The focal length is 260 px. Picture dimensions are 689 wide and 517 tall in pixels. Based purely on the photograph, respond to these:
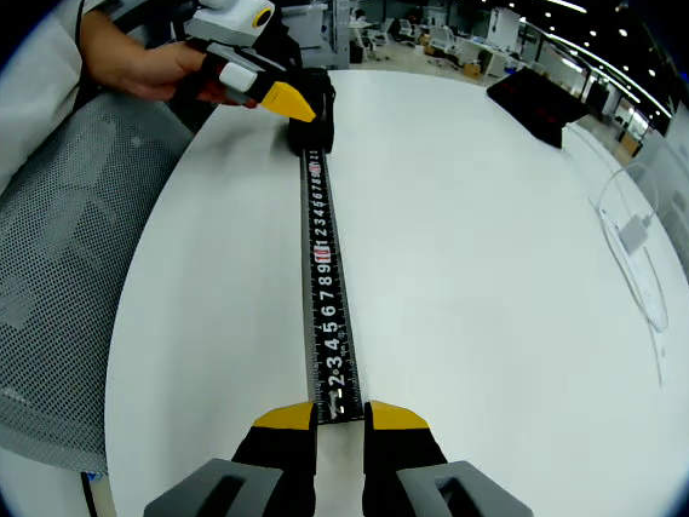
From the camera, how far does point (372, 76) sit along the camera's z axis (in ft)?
1.39

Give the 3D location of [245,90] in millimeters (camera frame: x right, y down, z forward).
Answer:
(-88, -153, 182)

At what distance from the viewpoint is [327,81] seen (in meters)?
0.21

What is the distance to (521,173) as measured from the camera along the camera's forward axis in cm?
25.2

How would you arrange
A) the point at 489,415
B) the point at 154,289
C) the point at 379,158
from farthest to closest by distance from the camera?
the point at 379,158 → the point at 154,289 → the point at 489,415

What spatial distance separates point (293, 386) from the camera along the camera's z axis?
131mm

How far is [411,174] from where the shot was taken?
233 mm

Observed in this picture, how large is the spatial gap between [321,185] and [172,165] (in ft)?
0.80

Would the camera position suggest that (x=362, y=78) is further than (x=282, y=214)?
Yes

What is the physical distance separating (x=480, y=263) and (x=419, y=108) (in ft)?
0.91

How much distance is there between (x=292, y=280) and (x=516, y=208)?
225mm

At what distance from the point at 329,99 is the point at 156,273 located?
226 mm

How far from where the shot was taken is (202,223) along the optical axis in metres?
0.20

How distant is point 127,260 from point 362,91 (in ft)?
1.37

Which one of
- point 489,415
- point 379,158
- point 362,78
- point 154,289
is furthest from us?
point 362,78

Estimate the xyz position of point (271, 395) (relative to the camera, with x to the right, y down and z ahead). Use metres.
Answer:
(-0.042, 0.078, 0.128)

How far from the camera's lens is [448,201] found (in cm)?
21.4

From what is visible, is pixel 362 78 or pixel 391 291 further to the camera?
pixel 362 78

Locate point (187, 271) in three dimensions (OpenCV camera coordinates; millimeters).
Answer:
(-122, 9, 172)

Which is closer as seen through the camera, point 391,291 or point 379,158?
point 391,291

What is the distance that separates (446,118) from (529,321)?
30.5 centimetres

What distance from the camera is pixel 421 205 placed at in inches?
8.27

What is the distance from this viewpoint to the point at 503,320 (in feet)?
0.50
